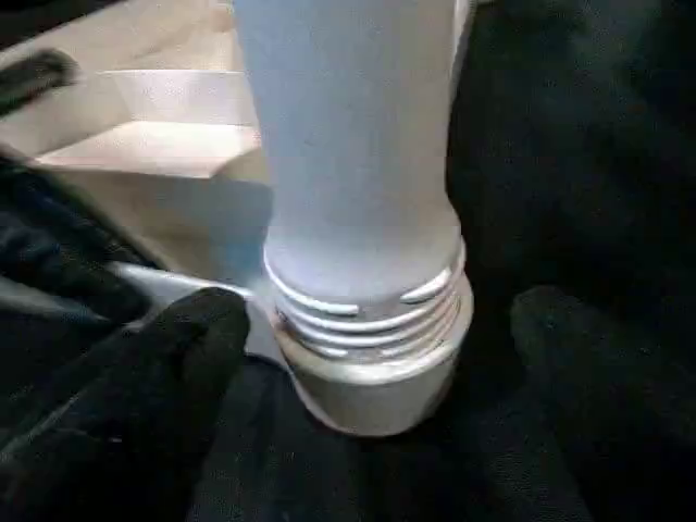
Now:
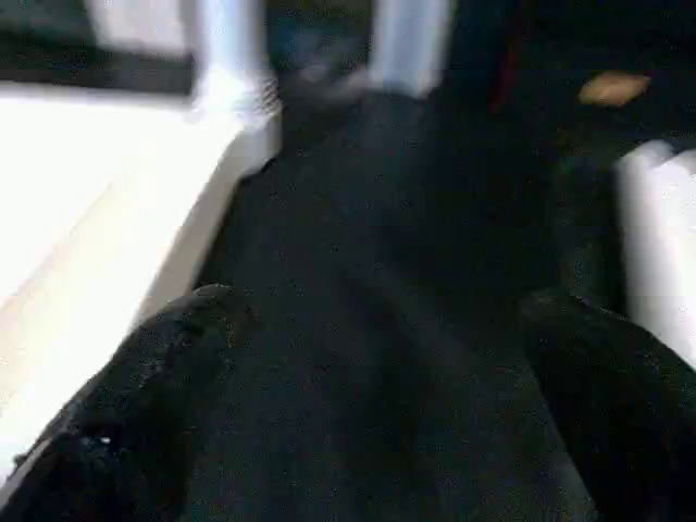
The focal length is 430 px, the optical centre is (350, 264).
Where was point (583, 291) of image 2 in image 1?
out of view
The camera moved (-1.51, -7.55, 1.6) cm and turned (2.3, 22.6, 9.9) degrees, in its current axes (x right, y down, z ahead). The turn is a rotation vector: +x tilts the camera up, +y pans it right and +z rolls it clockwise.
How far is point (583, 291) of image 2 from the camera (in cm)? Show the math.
Same point in image 1: out of view, so can't triangulate
Estimated depth: about 27.2 cm
